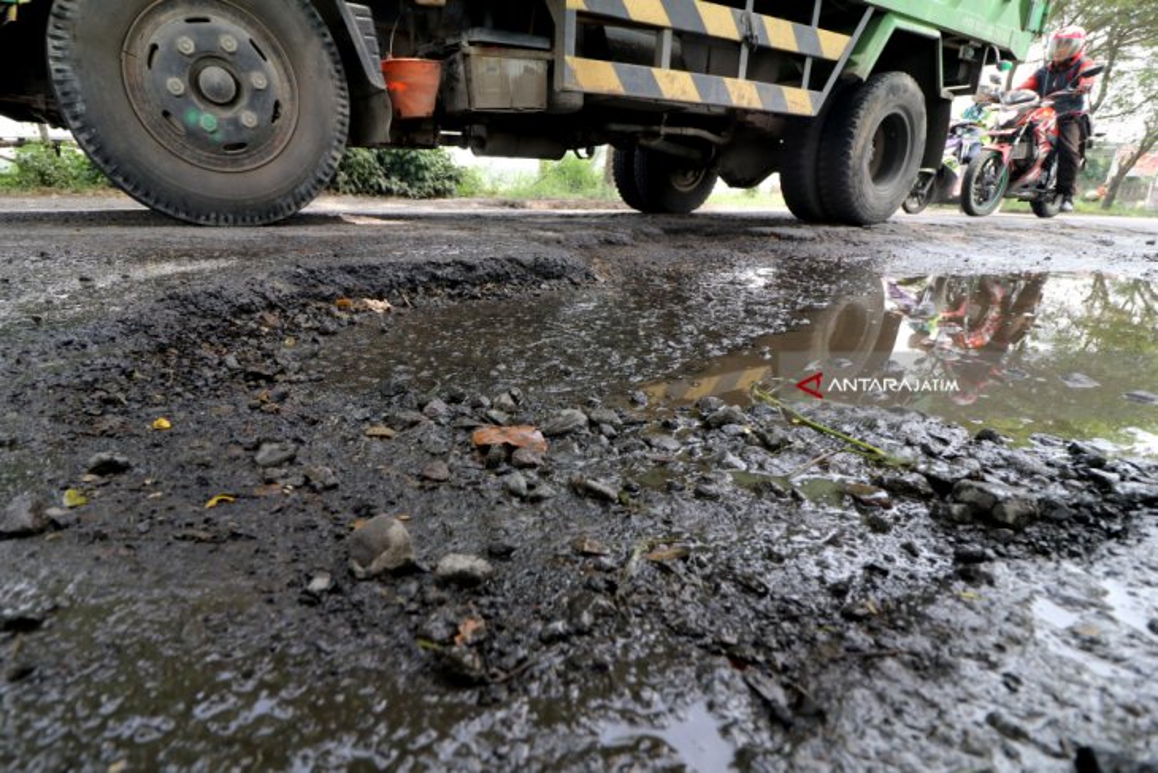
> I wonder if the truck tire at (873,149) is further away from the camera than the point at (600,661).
yes
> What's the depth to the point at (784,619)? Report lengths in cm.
131.4 centimeters from the camera.
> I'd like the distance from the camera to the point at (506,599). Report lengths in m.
Around 1.326 meters.
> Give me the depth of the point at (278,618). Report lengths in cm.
The camera is 129.0 centimeters from the point at (278,618).
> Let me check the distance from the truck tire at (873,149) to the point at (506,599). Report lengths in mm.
About 3364 millimeters.
